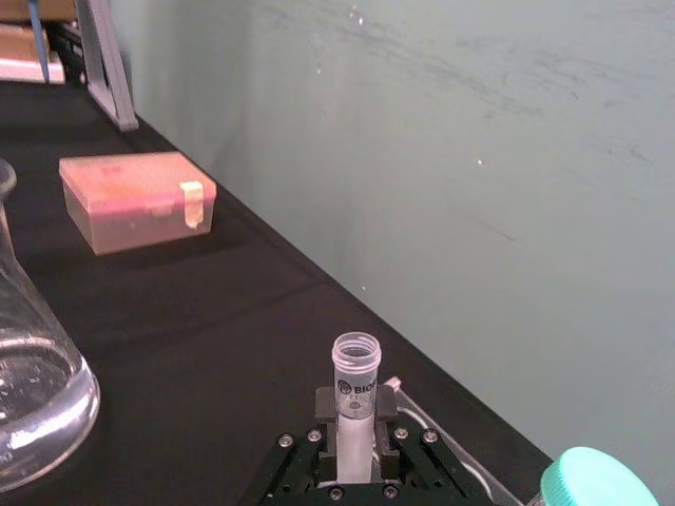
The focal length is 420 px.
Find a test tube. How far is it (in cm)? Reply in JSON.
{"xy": [357, 424], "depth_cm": 14.9}
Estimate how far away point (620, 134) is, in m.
0.503
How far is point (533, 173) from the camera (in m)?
0.587
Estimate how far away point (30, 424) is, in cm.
19.3
